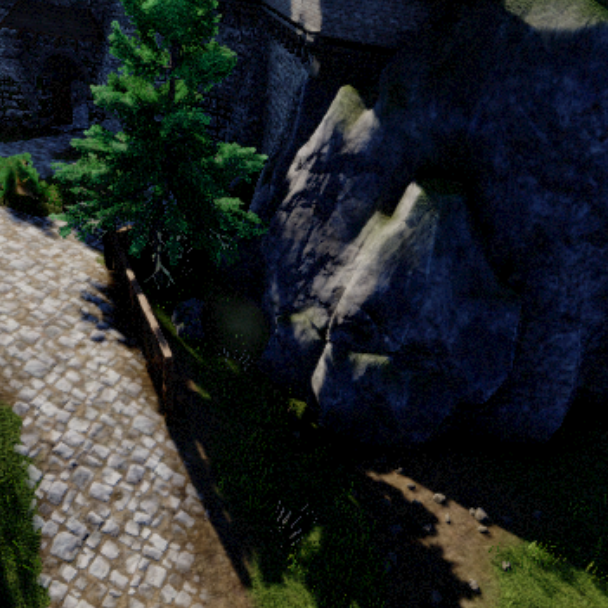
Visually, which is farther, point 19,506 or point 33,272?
point 33,272

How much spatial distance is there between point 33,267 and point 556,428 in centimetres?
1461

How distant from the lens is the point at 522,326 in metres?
14.2

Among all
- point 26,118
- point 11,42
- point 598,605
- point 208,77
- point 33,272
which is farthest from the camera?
point 26,118

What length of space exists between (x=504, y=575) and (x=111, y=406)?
8877 mm

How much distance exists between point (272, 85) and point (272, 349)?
46.2 feet

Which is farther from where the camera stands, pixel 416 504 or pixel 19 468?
pixel 416 504

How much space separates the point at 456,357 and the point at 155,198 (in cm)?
869

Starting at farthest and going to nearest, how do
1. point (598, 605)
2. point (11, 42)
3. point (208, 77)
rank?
1. point (11, 42)
2. point (208, 77)
3. point (598, 605)

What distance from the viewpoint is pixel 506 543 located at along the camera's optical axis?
12293 millimetres

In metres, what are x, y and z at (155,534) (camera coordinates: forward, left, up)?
(10.68, 2.88, -4.37)

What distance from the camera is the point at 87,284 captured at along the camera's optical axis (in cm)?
1512

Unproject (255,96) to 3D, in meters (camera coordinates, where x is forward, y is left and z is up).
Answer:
(26.14, 2.39, 10.08)

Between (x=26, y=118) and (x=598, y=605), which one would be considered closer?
(x=598, y=605)

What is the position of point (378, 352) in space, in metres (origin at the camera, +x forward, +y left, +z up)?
(13.80, -1.78, -1.15)

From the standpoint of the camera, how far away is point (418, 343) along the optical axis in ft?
44.5

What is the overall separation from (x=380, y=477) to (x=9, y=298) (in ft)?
33.4

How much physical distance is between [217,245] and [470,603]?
1067 centimetres

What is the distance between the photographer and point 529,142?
1356cm

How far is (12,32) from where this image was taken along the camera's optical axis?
27.5 metres

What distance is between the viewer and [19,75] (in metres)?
28.6

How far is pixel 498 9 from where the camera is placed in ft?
45.4

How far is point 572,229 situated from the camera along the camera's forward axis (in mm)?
13684
